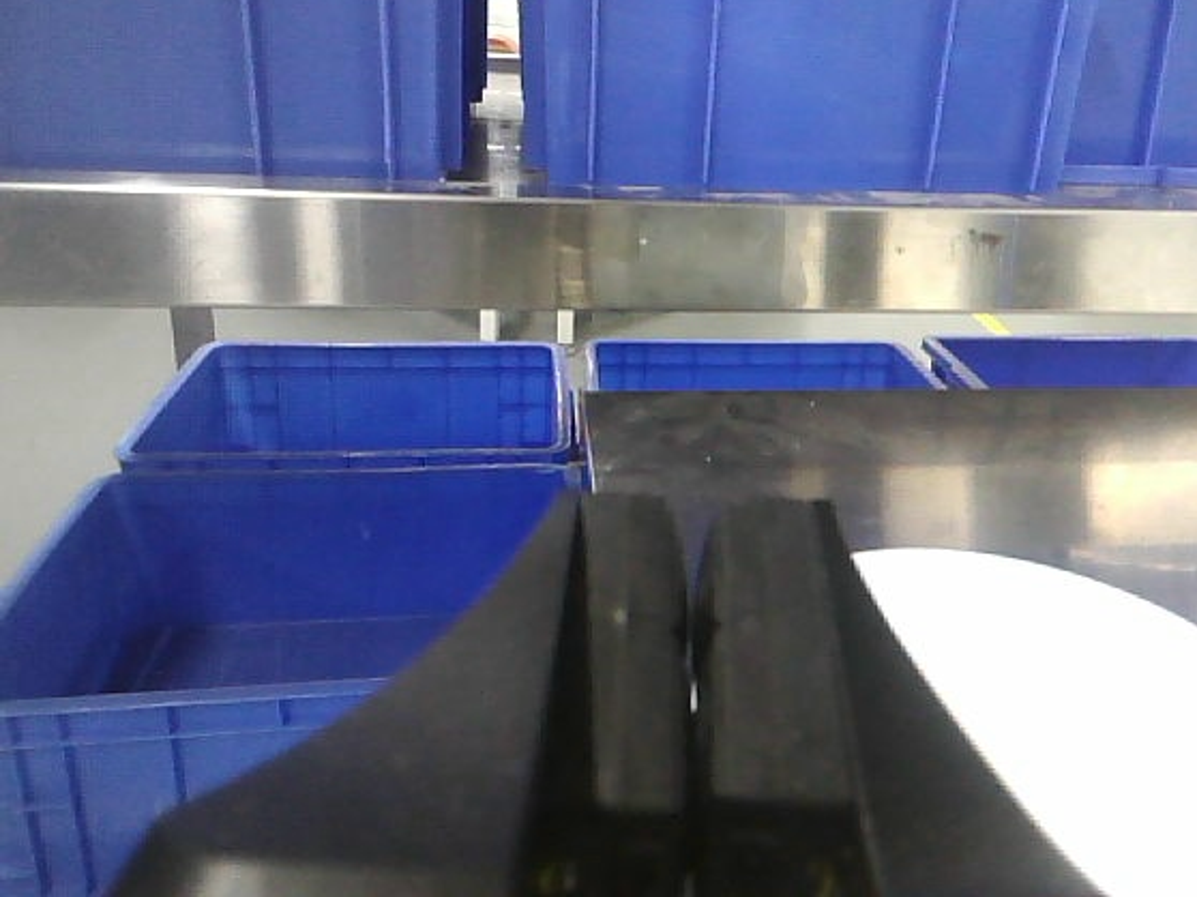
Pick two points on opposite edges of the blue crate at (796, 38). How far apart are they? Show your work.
Real size: about 32.8 cm
Edge pixels: (523, 29), (1085, 48)
Apparent size = sqrt((1085 - 523)^2 + (48 - 29)^2) = 562 px
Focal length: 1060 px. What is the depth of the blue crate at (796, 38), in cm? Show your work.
Distance from the camera = focal length * real size / apparent size = 1060 * 32.8 / 562 = 61.9 cm
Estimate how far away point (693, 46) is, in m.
0.59
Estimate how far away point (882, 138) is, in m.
0.63
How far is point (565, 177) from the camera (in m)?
0.61
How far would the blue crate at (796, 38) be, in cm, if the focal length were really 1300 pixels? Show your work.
Distance from the camera = focal length * real size / apparent size = 1300 * 32.8 / 562 = 75.9 cm
